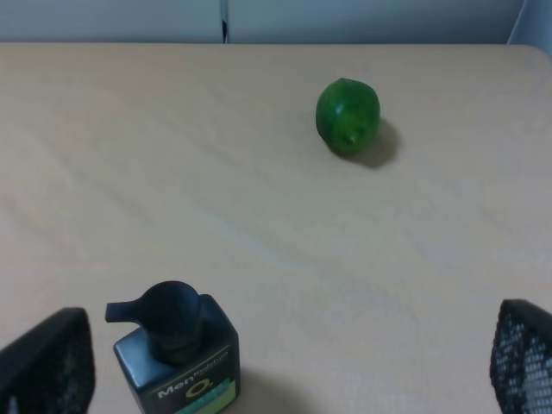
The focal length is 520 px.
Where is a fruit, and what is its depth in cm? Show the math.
Pixel: (348, 116)
Opposite edges: (316, 110), (378, 125)
Size in the image = sqrt((378 - 316)^2 + (125 - 110)^2) = 64 px
Actual size ≈ 6.3 cm
Distance = focal length * actual size / size in the image = 520 * 6.3 / 64 = 51.2 cm
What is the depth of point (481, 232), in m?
0.485
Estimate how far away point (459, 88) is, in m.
0.622
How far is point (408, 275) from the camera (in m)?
0.452
